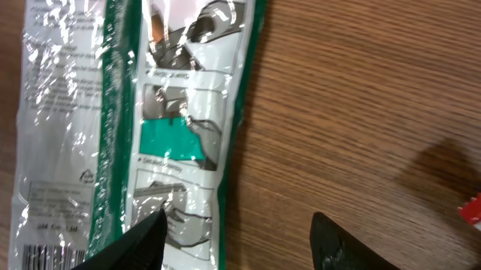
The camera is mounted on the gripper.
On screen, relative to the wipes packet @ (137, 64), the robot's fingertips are lower.
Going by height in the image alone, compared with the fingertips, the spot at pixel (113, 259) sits lower.
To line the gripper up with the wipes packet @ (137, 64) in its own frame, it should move 53 mm to the left and 52 mm up.
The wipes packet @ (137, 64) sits 96 mm from the gripper's fingertips.
